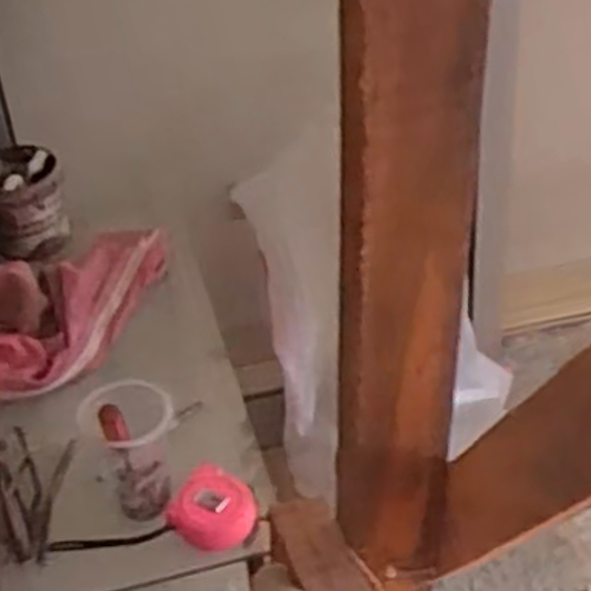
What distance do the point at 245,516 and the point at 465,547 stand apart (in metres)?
0.523

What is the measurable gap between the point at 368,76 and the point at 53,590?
0.802 metres

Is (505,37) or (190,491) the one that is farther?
(505,37)

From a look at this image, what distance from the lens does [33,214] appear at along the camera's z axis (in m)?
1.464

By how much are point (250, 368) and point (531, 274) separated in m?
0.625

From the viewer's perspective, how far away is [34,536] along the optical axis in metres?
1.086

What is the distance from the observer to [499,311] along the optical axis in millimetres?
1801

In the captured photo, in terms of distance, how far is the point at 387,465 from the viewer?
0.535 meters

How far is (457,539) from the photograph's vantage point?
1.832ft

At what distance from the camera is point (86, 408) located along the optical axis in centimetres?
101.9

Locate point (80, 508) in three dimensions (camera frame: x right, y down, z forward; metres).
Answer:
(-0.236, 0.235, 1.105)

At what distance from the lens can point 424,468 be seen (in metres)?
0.559

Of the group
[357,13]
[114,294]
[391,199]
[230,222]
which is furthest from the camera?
[230,222]

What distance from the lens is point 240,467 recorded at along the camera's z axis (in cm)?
117.8

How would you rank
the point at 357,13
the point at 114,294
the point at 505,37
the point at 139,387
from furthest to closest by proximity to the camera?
the point at 505,37, the point at 114,294, the point at 139,387, the point at 357,13

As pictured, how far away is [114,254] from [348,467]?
0.912 metres

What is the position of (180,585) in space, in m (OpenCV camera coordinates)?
(-0.119, 0.300, 1.027)

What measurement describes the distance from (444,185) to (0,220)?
114.2 centimetres

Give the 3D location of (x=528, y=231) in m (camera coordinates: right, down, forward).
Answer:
(0.430, -0.117, 1.848)

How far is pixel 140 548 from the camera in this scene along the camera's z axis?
1056 millimetres

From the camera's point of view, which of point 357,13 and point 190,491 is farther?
point 190,491

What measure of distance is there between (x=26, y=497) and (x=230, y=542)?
0.831 feet

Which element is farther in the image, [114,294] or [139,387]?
[114,294]
